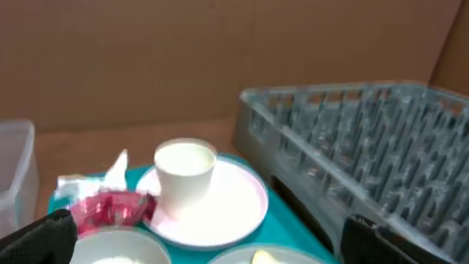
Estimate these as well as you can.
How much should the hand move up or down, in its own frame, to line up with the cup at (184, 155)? down 13.4cm
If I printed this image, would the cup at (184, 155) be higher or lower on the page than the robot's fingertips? higher
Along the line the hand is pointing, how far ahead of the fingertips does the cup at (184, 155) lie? 25.8cm
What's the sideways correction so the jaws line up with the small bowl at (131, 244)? left 8.2cm
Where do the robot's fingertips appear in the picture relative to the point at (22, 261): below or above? above
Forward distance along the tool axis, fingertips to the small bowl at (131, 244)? 14.0cm
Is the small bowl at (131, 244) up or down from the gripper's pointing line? down
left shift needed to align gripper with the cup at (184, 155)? yes
